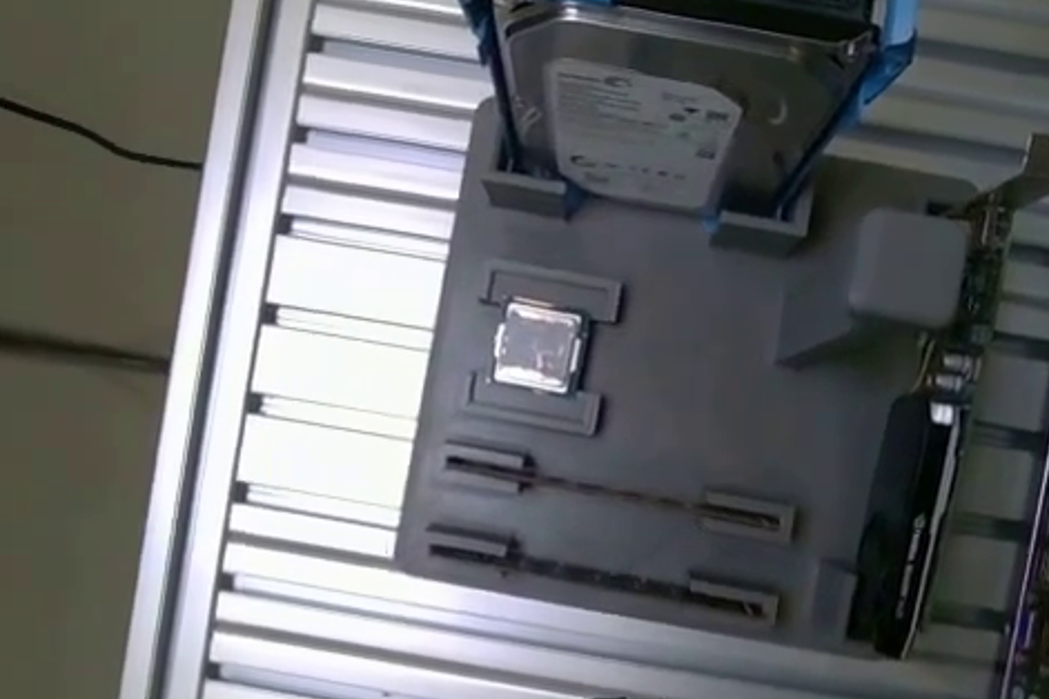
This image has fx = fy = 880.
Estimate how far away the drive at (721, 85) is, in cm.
24.9
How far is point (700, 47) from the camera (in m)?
0.230
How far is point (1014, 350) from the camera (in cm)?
37.5
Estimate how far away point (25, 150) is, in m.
1.198
